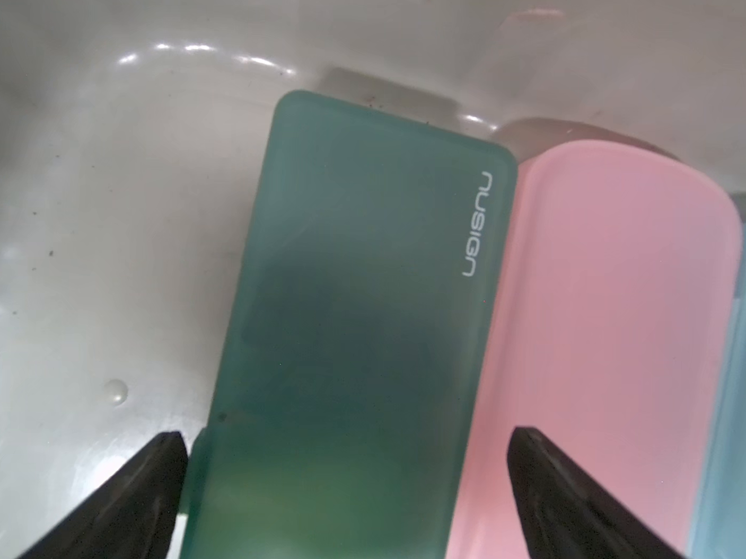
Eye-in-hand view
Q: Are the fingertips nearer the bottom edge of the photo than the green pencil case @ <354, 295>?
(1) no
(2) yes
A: 2
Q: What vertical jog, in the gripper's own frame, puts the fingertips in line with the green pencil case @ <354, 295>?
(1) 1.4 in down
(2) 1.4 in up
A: 2
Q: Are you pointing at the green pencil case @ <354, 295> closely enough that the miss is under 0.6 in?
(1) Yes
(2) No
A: 2
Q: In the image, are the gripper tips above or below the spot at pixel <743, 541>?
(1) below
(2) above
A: 2
